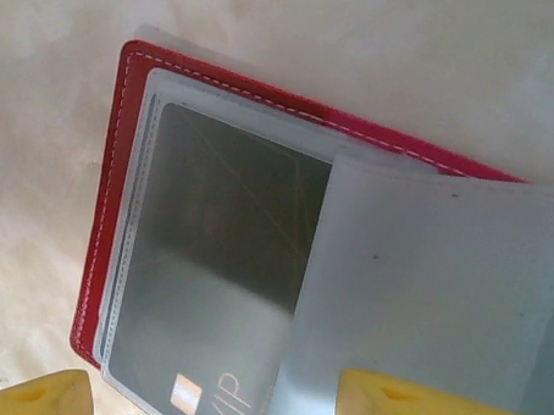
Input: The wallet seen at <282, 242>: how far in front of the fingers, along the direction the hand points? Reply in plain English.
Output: Counting only the direction the gripper points, the wallet seen at <282, 242> is ahead of the jaw tips by 3.0 cm.
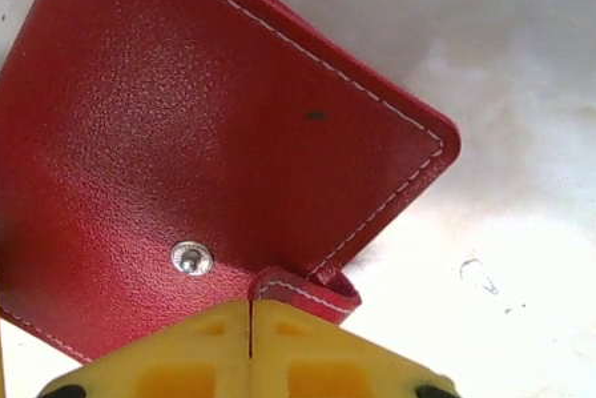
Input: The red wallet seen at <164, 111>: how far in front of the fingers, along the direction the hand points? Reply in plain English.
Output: Counting only the direction the gripper points, the red wallet seen at <164, 111> is ahead of the jaw tips by 1.6 cm.
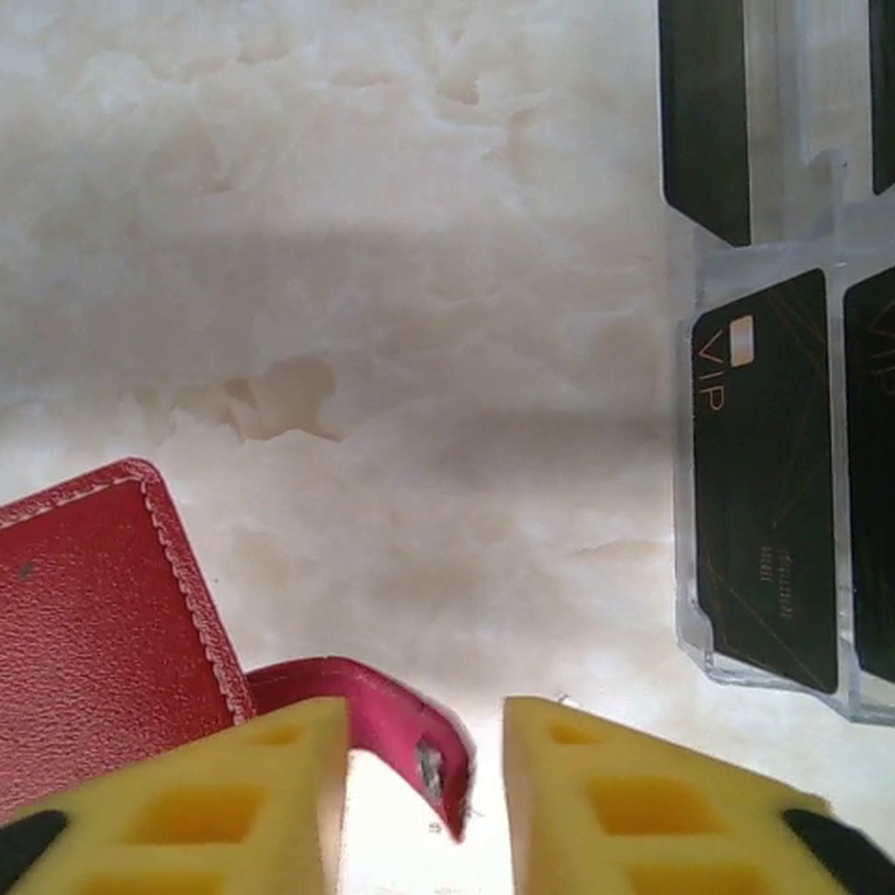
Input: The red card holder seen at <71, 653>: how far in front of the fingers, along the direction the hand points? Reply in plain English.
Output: Counting only the direction the gripper points, the red card holder seen at <71, 653> is ahead of the jaw tips by 2.3 cm.
